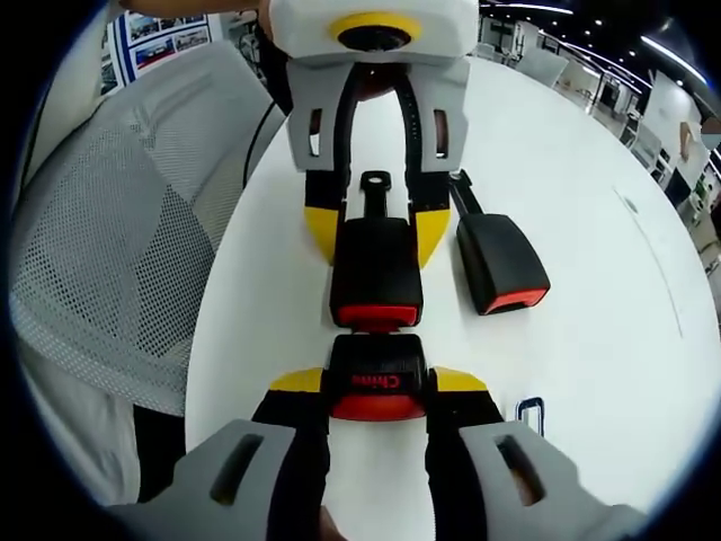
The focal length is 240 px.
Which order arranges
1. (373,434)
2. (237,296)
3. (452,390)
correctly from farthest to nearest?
(237,296) > (373,434) > (452,390)

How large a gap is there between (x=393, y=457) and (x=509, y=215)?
0.725 feet

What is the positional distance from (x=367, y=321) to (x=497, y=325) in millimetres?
95

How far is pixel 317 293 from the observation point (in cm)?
16.7

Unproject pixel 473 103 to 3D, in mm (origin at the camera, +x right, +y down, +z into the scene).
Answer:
(209, -330, 350)

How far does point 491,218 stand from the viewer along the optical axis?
0.160 meters

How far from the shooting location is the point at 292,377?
0.096m

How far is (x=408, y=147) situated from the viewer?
4.68 inches

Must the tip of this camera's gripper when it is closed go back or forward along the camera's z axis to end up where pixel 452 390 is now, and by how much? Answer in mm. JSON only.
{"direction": "back", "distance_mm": 40}

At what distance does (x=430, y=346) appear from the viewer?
14.4 centimetres

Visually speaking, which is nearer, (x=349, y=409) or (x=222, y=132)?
(x=349, y=409)

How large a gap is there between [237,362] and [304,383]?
0.258 ft

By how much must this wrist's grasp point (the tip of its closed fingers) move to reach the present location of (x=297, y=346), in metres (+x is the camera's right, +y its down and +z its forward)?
(-0.049, -0.013, 0.020)

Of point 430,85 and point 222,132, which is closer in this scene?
point 430,85

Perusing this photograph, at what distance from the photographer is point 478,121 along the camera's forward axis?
30.0 cm

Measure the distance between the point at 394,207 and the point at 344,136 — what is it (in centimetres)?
9.7

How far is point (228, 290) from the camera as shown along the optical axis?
0.167m

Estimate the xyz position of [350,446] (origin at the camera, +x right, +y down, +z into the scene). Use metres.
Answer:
(-0.009, 0.101, 0.111)

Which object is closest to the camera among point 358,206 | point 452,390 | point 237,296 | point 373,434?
point 452,390

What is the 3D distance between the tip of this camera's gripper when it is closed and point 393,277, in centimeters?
5.9

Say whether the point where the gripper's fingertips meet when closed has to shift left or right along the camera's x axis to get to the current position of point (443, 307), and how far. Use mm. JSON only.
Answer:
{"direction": "right", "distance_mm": 49}

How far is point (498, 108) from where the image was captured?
13.40 inches

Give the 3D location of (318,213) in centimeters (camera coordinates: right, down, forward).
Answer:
(-2.8, -3.3, 13.4)

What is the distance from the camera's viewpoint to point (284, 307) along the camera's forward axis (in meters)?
0.161

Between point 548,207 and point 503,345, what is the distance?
17.4 cm

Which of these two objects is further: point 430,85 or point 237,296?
point 237,296

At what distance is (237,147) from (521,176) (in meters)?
0.365
